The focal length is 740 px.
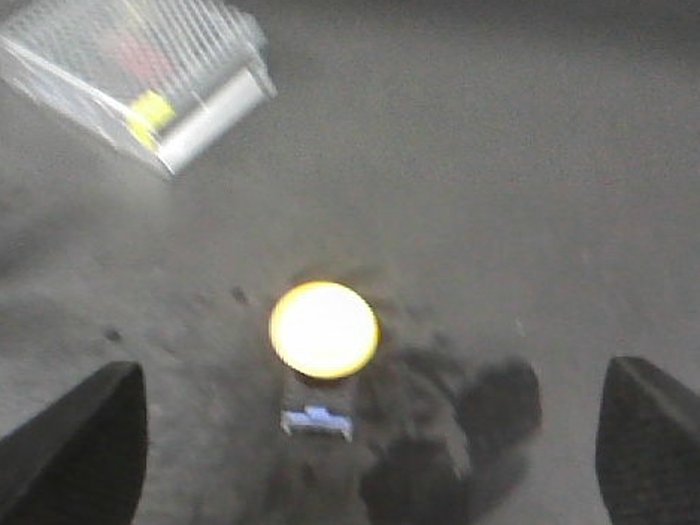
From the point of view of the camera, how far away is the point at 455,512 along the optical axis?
321 millimetres

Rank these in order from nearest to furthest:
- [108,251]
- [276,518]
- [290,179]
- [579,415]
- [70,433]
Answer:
[70,433] < [276,518] < [579,415] < [108,251] < [290,179]

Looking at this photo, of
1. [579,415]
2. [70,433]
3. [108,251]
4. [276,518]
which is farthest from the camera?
[108,251]

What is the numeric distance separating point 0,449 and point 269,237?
30.7 centimetres

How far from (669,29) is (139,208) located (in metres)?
0.380

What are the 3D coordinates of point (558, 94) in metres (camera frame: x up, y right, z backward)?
(0.108, 0.134, -0.467)

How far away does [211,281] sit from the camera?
1.243ft

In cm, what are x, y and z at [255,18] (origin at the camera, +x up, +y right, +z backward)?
(16.4, -6.3, -49.3)

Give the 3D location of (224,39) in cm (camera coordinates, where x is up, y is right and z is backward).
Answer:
(12.9, -7.2, -42.4)

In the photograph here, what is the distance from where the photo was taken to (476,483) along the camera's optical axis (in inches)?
12.91

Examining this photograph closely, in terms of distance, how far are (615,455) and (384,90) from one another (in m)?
0.374

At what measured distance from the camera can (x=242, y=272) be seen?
382mm

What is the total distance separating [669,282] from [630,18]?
225mm

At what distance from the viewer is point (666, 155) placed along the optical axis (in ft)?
1.446

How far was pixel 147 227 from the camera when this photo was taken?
1.297ft

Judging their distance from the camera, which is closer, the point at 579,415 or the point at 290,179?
the point at 579,415

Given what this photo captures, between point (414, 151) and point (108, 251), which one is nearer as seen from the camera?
point (108, 251)

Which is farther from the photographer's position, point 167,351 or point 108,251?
point 108,251

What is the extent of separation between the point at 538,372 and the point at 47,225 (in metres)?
0.261

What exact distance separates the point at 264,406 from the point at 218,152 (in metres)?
0.158

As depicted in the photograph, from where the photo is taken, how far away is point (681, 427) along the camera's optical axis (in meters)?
0.095

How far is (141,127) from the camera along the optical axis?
38.9 centimetres

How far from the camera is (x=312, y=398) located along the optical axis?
0.329m
